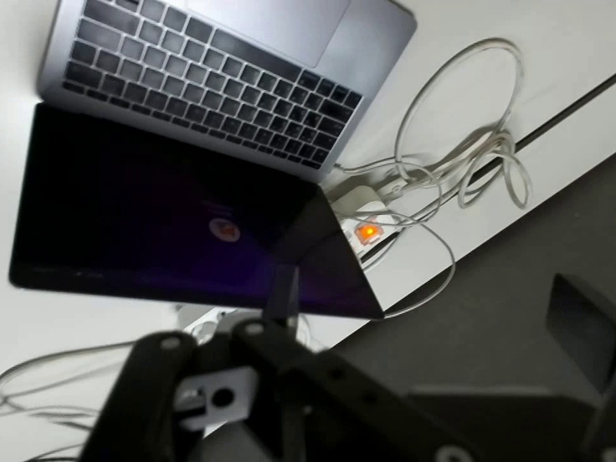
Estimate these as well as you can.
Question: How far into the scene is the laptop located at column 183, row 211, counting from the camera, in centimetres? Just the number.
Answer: 41.3

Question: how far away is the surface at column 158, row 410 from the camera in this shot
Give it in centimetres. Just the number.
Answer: 8.9

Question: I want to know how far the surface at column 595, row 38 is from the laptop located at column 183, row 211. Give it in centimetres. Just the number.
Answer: 55.8

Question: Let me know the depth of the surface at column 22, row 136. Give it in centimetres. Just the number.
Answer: 44.2

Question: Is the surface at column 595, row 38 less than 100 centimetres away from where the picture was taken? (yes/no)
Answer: yes

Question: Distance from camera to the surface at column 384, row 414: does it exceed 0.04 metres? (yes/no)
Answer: yes

